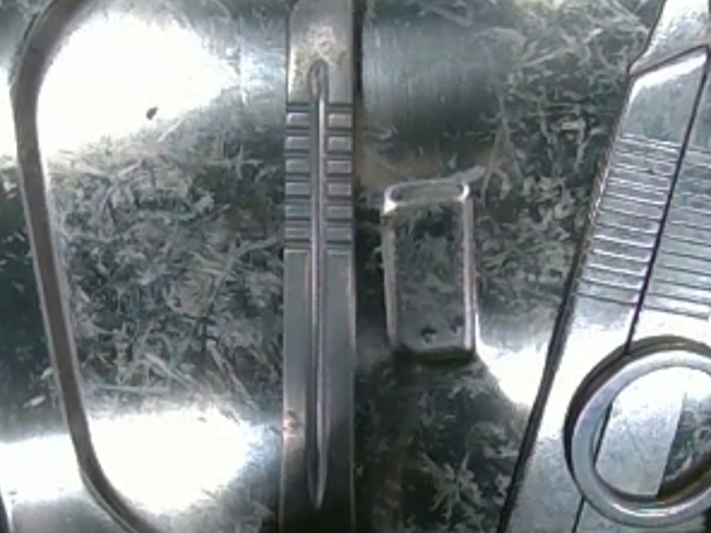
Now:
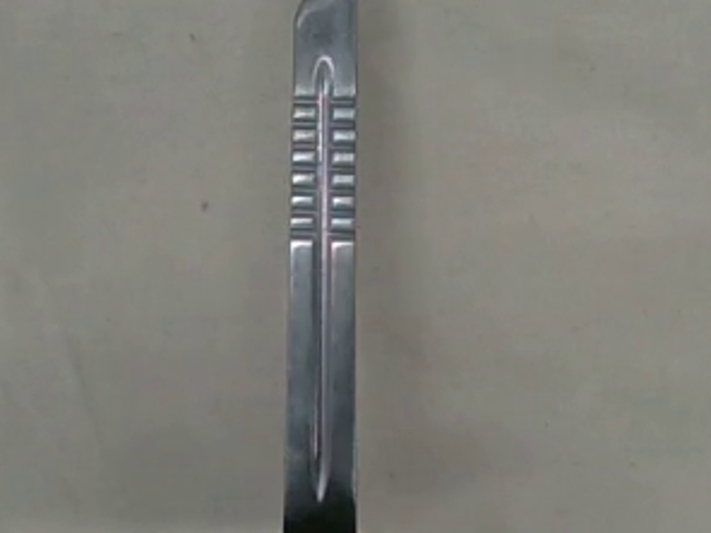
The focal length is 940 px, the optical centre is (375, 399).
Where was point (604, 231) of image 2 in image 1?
out of view
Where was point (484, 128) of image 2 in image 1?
out of view
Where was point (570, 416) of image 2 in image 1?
out of view
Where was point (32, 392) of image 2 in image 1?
out of view
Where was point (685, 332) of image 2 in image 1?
out of view
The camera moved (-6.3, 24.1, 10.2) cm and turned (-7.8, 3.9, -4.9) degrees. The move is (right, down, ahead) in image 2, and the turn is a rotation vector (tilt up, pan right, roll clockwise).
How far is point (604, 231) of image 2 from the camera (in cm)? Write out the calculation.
Same point in image 1: out of view, so can't triangulate
Depth by eye ≈ 15.4 cm
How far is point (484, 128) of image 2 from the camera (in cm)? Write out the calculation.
Same point in image 1: out of view, so can't triangulate
Depth by eye ≈ 14.7 cm
